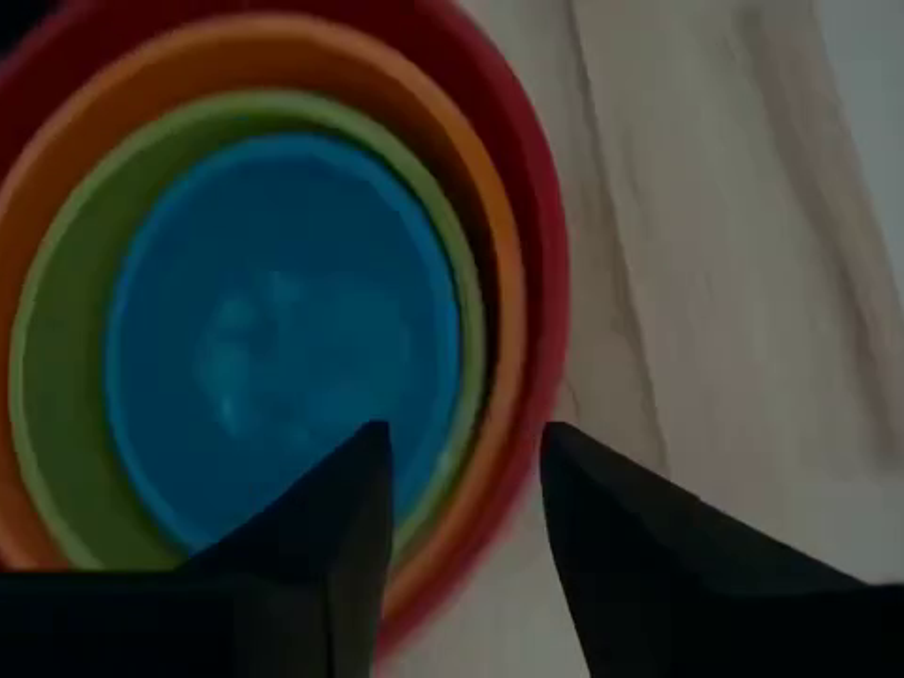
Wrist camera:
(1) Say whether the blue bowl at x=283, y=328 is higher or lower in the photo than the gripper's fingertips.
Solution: higher
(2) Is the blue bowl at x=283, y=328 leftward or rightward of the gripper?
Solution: left
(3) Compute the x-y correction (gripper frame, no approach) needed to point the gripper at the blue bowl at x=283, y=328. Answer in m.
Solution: left 0.059, then down 0.025
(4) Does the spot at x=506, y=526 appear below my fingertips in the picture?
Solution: yes
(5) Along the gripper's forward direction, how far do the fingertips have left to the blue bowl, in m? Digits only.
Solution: 0.134
